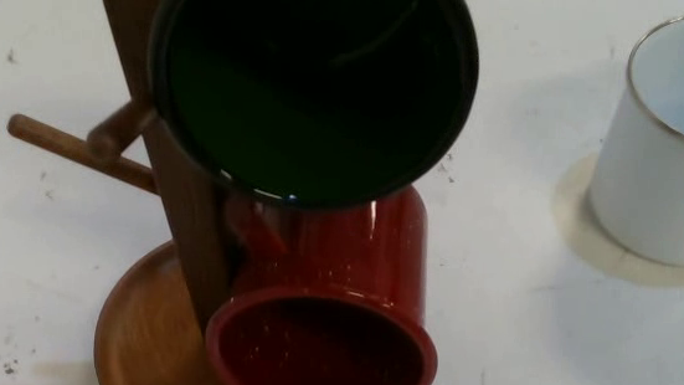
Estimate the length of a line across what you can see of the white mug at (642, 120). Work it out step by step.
True size: about 12.1 cm
Endpoints: (642, 39), (642, 256)
Size in pixels = 256 - 39 = 217 px
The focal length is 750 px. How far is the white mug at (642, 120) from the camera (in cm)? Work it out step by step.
Distance = focal length * true size / size in pixels = 750 * 12.1 / 217 = 41.8 cm
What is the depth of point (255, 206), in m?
0.291
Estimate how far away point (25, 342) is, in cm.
43.3
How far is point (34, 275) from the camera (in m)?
0.459
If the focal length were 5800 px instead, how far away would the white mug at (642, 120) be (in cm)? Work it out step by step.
Distance = focal length * true size / size in pixels = 5800 * 12.1 / 217 = 323.4 cm
